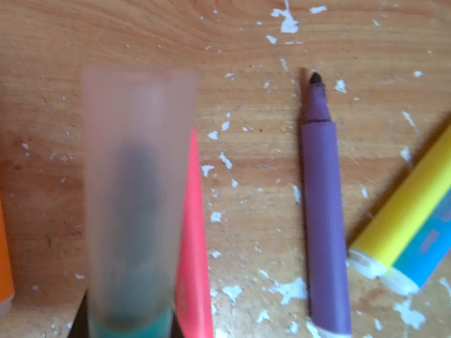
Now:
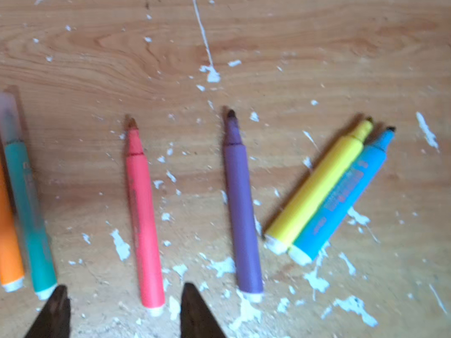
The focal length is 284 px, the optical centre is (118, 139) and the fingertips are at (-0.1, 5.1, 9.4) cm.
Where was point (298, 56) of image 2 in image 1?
[401, 9]
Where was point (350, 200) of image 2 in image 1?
out of view
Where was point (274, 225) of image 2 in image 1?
[362, 238]
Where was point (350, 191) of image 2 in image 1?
out of view
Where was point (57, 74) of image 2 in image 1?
out of view
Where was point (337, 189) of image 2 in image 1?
out of view
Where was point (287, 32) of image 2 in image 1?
out of view
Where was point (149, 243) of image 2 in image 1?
[197, 256]
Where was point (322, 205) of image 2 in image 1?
[432, 215]
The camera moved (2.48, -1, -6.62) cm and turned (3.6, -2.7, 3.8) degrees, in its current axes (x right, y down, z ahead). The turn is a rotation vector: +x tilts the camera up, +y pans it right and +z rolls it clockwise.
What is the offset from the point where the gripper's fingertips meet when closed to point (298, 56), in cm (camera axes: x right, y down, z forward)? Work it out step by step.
Match in image 1: (401, 9)
Lens distortion: small
Without the rotation = (401, 9) rotated by (-3.6, 2.7, -3.8) degrees = (411, 5)
Parallax in x = 411 - 298 = 113 px
Pixels from centre = 411 - 118 = 293 px
Depth = (focal length * move right - pixels from centre * move ahead) / parallax = (284 * 2.48 - 293 * (-6.62)) / 113 = (704.32 - (-1939.66)) / 113 = 2643.98 / 113 = 23.4 cm
Right of the camera ~ 14.8 cm
Down from the camera ~ -6.3 cm
From the fingertips = (right, down, depth) - fingertips = (14.8, -6.3, 23.4) - (-0.1, 5.1, 9.4) = (14.9, -11.4, 14.0) cm
If I closed now, would that point be between the fingertips? no
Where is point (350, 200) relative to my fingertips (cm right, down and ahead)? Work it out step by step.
Match in image 1: out of view, so can't triangulate
Depth ~ 19.9 cm
Right of the camera ~ 16.3 cm
Down from the camera ~ 4.1 cm
From the fingertips = (right, down, depth) - fingertips = (16.3, 4.1, 19.9) - (-0.1, 5.1, 9.4) = (16.4, -1.0, 10.5) cm
If I closed now, would that point be between the fingertips? no
